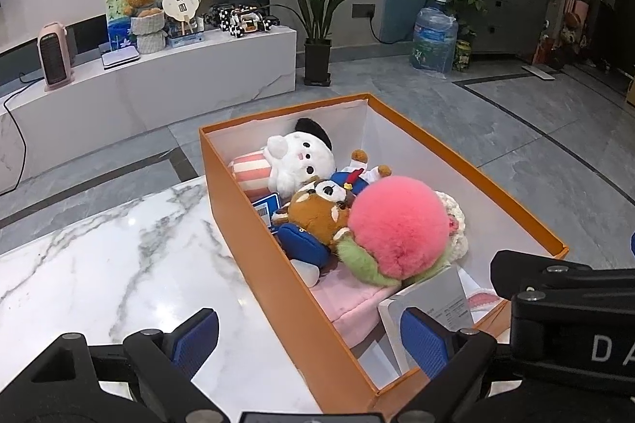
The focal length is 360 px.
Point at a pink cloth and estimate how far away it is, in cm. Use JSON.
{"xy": [353, 307], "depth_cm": 26.1}
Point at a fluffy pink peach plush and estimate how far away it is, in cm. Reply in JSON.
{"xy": [399, 230], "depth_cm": 26.4}
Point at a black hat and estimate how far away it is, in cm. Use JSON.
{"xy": [316, 131], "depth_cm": 37.8}
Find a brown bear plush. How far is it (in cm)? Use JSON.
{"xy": [314, 210], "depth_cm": 29.2}
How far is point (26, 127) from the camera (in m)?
0.977
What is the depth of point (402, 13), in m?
1.939
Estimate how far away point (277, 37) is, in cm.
138.0
